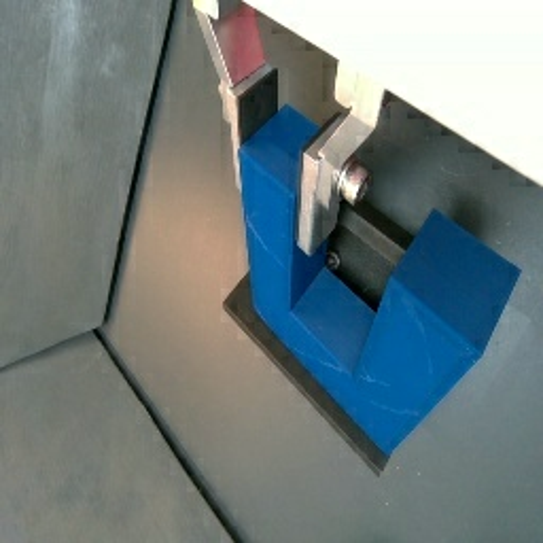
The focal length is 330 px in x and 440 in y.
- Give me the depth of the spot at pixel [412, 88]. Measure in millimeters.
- 71 millimetres.
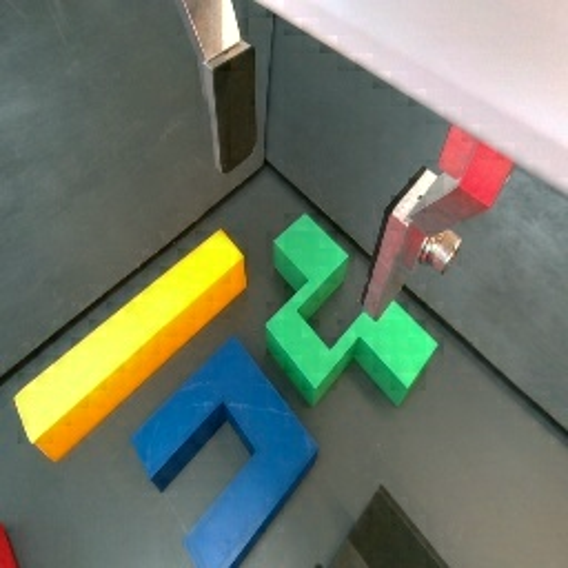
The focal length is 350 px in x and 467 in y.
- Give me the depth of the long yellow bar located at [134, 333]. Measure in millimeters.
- 288 millimetres.
